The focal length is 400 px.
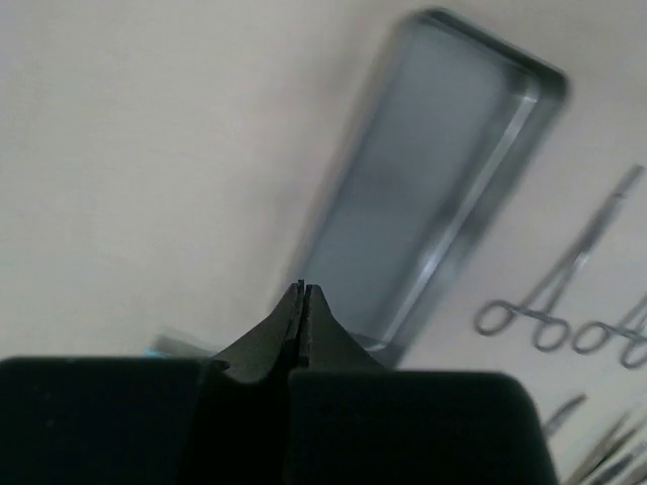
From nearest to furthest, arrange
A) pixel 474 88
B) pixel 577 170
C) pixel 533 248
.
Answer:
pixel 474 88 → pixel 577 170 → pixel 533 248

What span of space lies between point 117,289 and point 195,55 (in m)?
0.149

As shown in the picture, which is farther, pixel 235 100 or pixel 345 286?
pixel 345 286

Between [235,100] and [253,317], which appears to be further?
[253,317]

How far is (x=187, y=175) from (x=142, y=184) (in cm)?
2.6

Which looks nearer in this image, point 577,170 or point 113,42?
point 113,42

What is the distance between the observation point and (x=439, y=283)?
26.0cm

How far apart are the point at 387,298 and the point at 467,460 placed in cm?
23.7

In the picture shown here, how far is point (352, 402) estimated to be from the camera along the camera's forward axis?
32 mm

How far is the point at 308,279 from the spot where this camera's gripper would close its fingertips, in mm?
103

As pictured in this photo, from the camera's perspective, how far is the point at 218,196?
22.4cm

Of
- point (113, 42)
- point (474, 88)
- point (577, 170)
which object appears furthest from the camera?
point (577, 170)

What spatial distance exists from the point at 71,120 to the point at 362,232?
0.168m

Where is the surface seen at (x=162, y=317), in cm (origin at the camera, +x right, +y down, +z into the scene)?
(-10.5, 4.8, 25.8)

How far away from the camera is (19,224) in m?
0.224

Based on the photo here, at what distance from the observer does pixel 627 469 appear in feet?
1.198

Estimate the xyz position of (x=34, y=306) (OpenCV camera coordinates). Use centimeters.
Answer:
(-18.2, 3.9, 24.8)

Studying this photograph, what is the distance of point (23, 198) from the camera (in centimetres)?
21.7

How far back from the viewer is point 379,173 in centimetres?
22.4

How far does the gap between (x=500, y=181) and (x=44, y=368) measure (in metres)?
0.241

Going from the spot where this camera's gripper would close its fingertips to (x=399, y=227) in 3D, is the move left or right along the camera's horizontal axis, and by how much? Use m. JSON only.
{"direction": "right", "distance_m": 0.053}

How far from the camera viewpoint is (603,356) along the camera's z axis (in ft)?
0.983

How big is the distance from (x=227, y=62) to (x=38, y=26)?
0.086 metres

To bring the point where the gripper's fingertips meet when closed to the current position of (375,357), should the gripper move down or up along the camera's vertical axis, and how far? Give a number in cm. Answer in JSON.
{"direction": "down", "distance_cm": 6.3}

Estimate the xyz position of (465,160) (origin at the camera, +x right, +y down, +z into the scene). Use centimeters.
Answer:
(8.2, -4.8, 22.4)

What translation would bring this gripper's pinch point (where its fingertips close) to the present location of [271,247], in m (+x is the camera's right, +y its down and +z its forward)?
(-0.025, -0.017, 0.091)

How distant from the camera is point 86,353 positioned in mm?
267
